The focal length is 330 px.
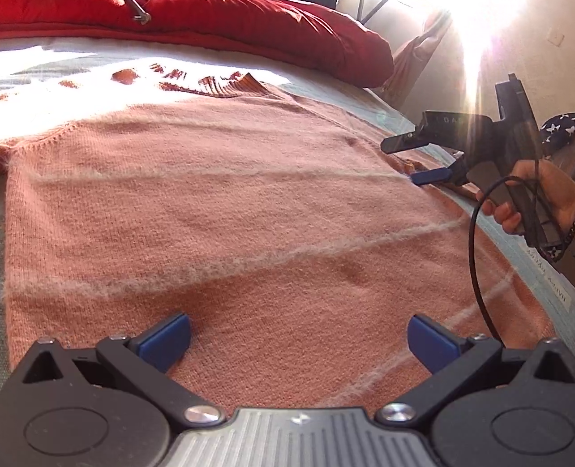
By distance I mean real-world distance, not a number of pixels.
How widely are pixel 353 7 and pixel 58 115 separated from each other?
8.792 feet

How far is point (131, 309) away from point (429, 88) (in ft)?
6.845

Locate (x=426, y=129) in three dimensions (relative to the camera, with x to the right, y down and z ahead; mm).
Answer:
(134, -102, 293)

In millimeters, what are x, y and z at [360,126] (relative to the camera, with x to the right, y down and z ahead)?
(114, -168, 496)

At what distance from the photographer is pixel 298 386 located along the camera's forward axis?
14.3 cm

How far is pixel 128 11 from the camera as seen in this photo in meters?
0.470

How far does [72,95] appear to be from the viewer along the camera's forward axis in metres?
0.263

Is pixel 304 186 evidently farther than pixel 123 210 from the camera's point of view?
Yes

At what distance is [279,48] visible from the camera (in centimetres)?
70.8

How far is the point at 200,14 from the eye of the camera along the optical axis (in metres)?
0.551

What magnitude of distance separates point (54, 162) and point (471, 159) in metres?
0.373

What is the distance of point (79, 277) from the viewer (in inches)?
5.28

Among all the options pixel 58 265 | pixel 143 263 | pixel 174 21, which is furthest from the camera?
pixel 174 21

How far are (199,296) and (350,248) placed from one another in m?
0.123

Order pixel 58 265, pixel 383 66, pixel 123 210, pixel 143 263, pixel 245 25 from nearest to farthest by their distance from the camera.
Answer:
pixel 58 265, pixel 143 263, pixel 123 210, pixel 245 25, pixel 383 66

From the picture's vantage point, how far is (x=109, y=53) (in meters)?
0.405

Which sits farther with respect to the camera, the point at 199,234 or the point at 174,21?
the point at 174,21

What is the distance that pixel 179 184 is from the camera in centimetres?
21.7

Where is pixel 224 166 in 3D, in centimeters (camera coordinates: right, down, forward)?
(-4.9, -5.2, 25.3)

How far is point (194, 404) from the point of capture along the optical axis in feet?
0.207

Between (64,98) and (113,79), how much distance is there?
87 mm

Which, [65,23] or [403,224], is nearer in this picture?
[403,224]

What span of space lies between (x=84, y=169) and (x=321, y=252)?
6.67 inches
